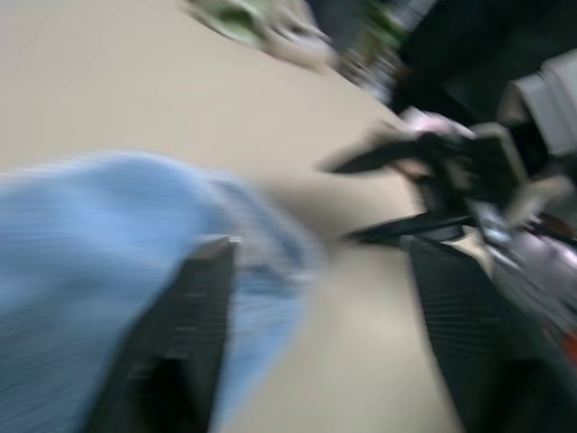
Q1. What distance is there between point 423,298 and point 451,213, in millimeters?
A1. 140mm

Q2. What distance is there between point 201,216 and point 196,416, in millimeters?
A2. 126mm

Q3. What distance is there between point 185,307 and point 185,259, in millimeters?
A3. 16mm

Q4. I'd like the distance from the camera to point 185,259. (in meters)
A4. 0.08m

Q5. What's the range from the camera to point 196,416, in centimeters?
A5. 7cm

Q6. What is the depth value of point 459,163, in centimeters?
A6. 22cm

